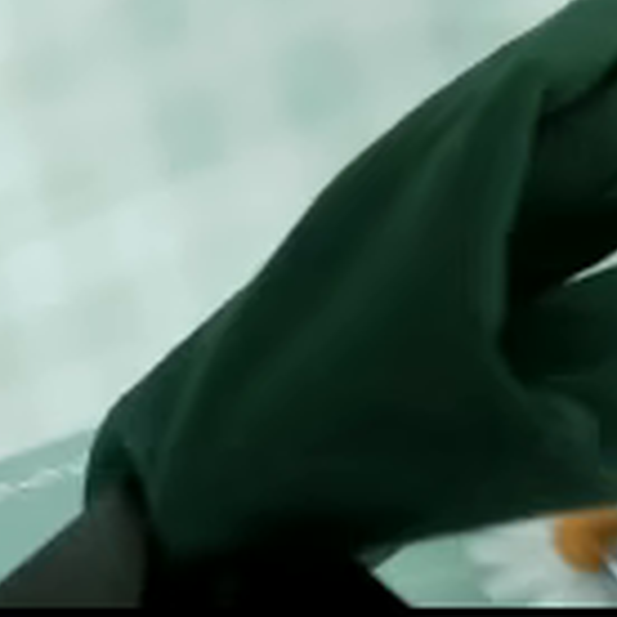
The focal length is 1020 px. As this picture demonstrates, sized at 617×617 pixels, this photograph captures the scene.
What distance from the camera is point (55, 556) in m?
0.143

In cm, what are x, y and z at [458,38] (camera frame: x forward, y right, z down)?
(54.4, 7.7, -14.1)

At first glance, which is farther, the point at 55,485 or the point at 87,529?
the point at 55,485

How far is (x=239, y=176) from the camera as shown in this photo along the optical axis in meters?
0.582

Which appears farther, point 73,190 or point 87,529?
point 73,190

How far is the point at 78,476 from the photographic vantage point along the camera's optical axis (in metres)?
0.620

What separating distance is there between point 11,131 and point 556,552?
0.398 meters

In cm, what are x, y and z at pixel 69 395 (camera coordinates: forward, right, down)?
(62.0, -14.7, 5.4)

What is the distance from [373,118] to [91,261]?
18.9 centimetres

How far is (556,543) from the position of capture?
21.49 inches

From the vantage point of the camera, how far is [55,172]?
2.026ft

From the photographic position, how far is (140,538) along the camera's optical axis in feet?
0.504

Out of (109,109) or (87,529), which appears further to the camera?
(109,109)

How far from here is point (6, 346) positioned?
2.077 feet

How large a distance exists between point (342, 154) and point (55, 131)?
0.597 ft

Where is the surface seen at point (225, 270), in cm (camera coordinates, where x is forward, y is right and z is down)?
(58.7, -4.7, -2.2)

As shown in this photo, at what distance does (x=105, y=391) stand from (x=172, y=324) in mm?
62

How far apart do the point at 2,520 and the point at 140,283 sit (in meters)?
0.183

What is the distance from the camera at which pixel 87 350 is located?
0.616m

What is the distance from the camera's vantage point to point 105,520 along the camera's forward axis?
15.8 centimetres

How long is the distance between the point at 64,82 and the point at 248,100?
12.1cm
